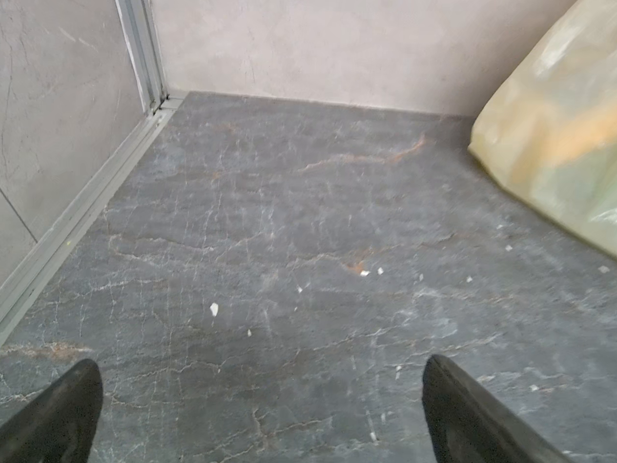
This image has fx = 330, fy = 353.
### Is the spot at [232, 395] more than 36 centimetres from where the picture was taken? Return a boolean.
False

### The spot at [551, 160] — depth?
33.1 centimetres.

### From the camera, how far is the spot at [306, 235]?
31.4 centimetres.

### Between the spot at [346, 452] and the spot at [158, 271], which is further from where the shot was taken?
The spot at [158, 271].

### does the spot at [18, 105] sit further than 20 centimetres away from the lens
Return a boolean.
True

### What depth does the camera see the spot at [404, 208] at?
35.0 centimetres.

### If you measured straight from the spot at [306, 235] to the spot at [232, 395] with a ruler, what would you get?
14.3 centimetres.

